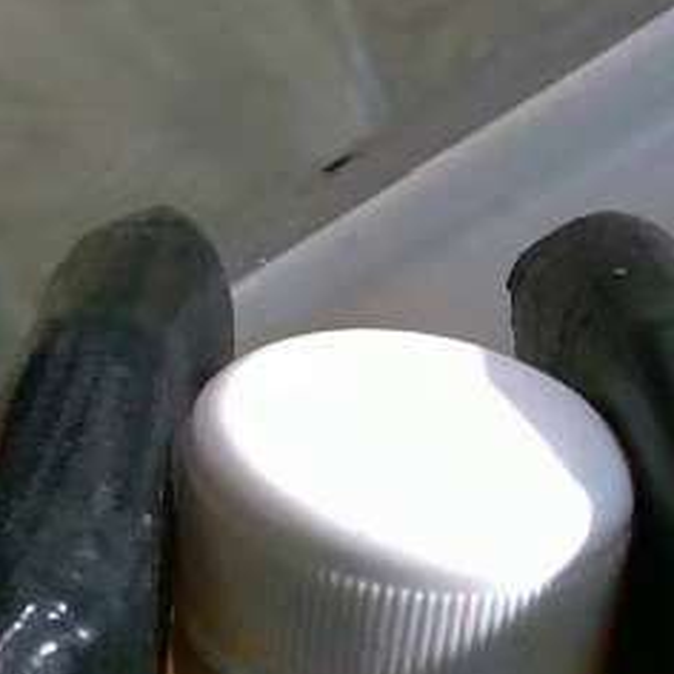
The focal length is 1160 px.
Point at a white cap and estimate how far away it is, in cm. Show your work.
Location: (401, 504)
Opposite edges: (180, 542), (613, 600)
Size in the image = √((613 − 180)² + (600 − 542)²) = 437 px
Physical size ≈ 2.5 cm
Distance from the camera = focal length × physical size ÷ size in the image = 1160 × 2.5 ÷ 437 = 6.6 cm
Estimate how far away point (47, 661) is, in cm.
5.5
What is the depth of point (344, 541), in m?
0.063
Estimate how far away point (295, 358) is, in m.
0.077
